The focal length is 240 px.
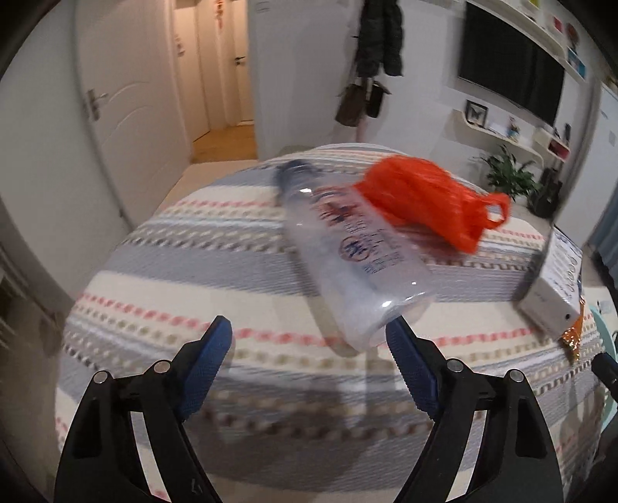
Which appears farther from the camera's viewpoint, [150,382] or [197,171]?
[197,171]

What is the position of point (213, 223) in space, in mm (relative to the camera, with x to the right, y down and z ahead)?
(-90, -32, 210)

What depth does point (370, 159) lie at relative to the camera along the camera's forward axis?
0.982ft

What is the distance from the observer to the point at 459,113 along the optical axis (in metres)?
1.180

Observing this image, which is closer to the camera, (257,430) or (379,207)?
(257,430)

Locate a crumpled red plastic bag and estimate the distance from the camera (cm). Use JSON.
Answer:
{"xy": [425, 194], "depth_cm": 15.3}

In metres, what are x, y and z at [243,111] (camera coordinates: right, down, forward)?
(-0.869, -1.938, 2.666)

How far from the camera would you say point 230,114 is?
2.634 metres

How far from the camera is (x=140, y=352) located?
0.417 feet

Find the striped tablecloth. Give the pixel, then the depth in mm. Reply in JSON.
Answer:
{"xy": [193, 279], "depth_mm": 169}

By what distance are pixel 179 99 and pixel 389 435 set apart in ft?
8.049

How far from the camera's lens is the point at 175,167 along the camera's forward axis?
173.4cm

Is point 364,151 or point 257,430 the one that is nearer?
point 257,430

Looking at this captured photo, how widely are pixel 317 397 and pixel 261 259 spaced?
4.28 inches

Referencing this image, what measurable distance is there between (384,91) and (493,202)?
1.236 metres

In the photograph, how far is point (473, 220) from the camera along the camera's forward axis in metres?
0.146

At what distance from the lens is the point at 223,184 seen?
25.6 centimetres

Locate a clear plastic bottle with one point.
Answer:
[348, 248]

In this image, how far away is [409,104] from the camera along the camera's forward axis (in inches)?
48.43

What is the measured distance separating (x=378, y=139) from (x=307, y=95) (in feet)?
1.873
